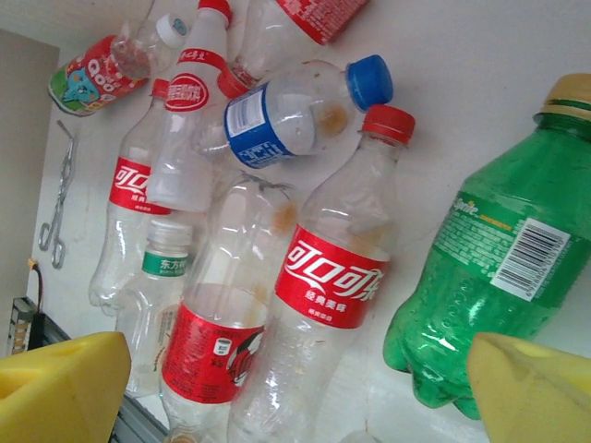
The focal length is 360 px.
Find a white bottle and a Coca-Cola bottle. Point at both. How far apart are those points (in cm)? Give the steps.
White bottle: at (150, 295), depth ≈ 32.6 cm
Coca-Cola bottle: at (335, 265), depth ≈ 20.2 cm
Difference across the image ≈ 15.8 cm
Depth difference = 32.6 − 20.2 = 12.4 cm
Total distance = √(difference across the image² + depth difference²) = √(15.8² + 12.4²) = 20.1 cm
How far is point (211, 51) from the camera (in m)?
0.32
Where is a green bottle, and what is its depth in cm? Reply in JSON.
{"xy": [510, 253], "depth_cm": 14.8}
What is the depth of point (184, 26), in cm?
38.3
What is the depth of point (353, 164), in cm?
21.9
